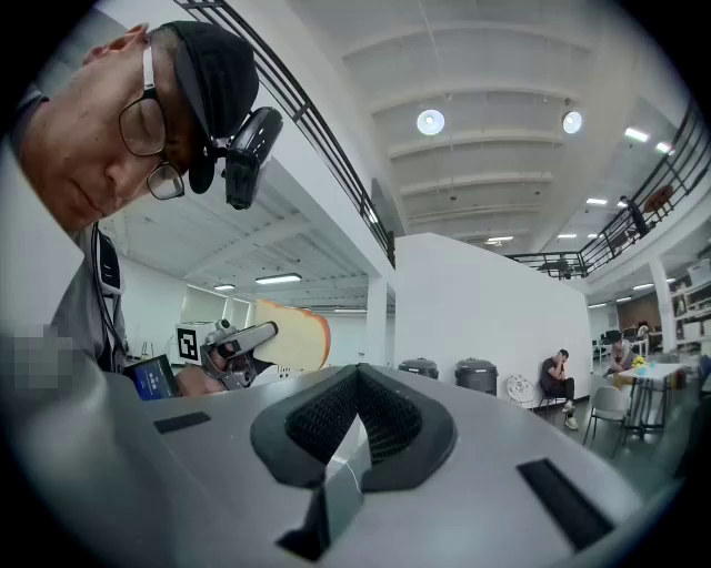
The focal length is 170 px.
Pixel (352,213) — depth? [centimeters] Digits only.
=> 177.2
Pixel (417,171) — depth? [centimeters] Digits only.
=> 472.1
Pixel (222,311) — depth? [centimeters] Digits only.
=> 506.2
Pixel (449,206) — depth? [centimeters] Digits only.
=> 577.6
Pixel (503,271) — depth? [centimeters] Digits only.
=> 261.9
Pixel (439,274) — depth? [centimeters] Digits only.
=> 318.1
